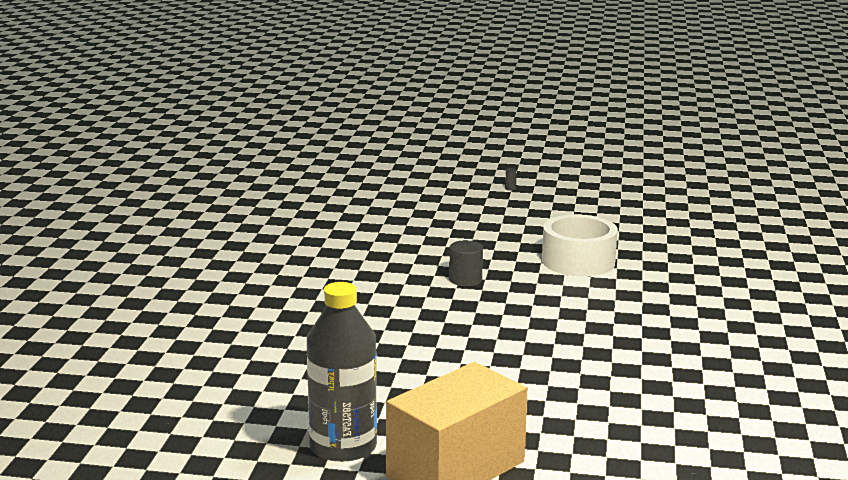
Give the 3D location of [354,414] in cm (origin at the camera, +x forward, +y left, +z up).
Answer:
(117.4, 6.5, -16.4)

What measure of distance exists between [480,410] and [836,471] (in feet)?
1.15

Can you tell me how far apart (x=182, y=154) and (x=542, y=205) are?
612mm

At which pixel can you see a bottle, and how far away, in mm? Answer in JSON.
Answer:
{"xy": [342, 379], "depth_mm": 1157}

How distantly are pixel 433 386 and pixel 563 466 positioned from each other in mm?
149

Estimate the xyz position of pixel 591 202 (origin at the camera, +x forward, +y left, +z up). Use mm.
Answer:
(1848, -248, 56)

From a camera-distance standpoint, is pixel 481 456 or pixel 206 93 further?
pixel 206 93

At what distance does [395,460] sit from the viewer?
114.9 centimetres

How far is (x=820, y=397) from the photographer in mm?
1313

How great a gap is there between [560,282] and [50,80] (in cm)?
131.6

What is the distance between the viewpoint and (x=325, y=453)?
3.910 feet

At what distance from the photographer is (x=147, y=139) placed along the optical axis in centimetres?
211.3

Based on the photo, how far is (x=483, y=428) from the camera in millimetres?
1133

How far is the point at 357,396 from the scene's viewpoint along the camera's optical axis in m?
1.17

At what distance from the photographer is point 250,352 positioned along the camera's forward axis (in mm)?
1397

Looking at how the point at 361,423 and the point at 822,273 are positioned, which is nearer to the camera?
the point at 361,423

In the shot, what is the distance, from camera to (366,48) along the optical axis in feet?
8.93
